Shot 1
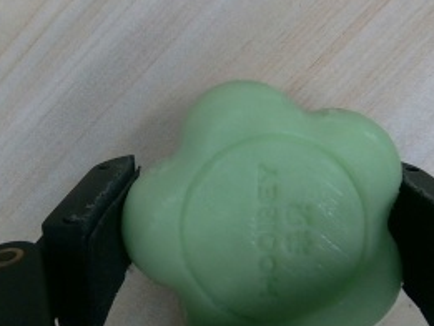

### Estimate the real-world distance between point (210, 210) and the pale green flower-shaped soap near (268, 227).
0.5 inches

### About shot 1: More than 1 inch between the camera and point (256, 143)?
yes

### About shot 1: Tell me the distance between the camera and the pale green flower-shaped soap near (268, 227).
2.8 inches

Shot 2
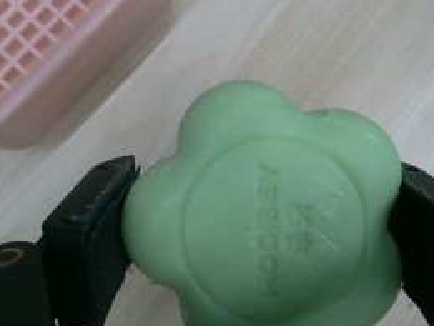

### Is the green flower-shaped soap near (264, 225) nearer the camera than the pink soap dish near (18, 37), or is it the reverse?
the green flower-shaped soap

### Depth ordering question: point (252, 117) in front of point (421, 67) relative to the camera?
yes

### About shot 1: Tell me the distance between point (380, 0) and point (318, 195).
3.0 inches

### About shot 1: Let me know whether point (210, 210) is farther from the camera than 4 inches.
no

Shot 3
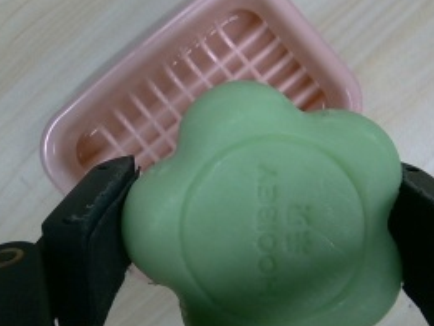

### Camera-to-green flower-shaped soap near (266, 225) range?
2.8 inches

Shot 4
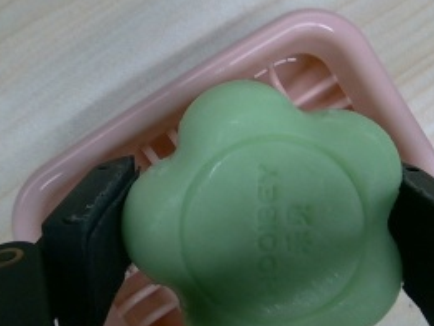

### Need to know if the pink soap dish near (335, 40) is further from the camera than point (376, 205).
yes

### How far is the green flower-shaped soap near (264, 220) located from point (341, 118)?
1.1 inches

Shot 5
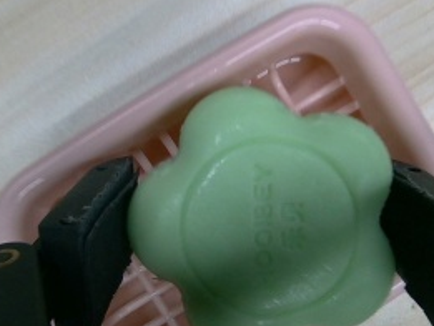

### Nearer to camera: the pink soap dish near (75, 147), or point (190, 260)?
point (190, 260)

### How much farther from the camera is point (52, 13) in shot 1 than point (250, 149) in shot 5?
1.6 inches

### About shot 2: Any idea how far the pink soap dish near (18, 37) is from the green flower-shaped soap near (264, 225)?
6.0 inches

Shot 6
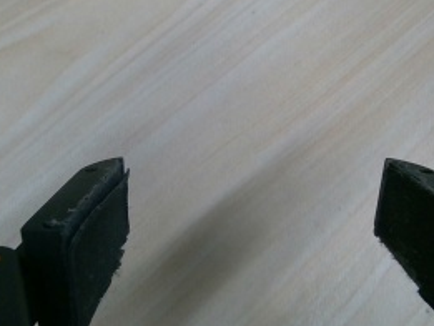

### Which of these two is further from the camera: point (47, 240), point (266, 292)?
point (266, 292)

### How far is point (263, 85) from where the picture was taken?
6.4 inches

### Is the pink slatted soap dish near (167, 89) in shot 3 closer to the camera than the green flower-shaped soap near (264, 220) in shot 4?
no

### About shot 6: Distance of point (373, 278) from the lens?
5.8 inches

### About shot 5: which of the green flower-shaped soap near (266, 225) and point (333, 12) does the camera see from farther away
point (333, 12)

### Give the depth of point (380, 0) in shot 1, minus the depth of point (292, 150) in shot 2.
1.6 inches

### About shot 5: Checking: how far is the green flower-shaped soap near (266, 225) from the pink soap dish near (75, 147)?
2.3 inches

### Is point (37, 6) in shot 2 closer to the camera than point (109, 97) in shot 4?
no

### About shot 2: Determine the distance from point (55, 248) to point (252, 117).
1.8 inches

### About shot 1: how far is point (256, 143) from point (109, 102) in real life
2.4 inches

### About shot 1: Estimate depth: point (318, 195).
2.8 inches

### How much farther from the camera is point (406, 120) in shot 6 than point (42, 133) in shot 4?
1.2 inches

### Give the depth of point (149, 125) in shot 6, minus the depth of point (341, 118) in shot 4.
3.0 inches

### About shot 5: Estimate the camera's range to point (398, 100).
4.2 inches

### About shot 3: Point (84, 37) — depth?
6.9 inches

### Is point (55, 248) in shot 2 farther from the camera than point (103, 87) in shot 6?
no

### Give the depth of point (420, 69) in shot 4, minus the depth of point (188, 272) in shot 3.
2.6 inches

